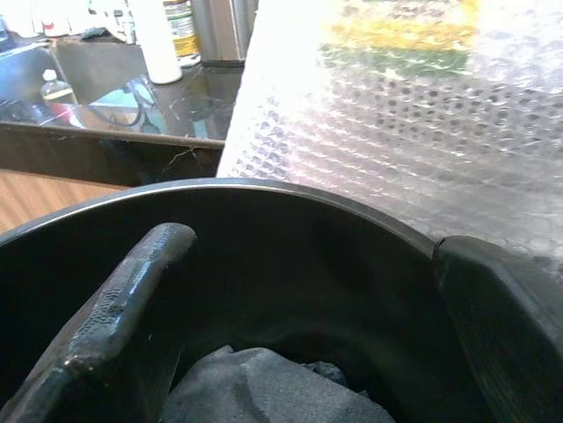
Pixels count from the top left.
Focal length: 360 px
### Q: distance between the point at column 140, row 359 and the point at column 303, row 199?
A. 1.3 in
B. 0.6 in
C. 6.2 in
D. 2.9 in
C.

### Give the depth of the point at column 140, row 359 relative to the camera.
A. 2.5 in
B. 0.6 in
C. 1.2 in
A.

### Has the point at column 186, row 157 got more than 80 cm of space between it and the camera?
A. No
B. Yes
A.

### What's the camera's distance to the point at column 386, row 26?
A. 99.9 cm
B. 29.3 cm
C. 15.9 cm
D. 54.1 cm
C.

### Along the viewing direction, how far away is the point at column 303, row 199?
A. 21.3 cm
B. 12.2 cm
A.

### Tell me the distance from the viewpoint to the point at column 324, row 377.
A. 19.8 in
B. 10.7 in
B.

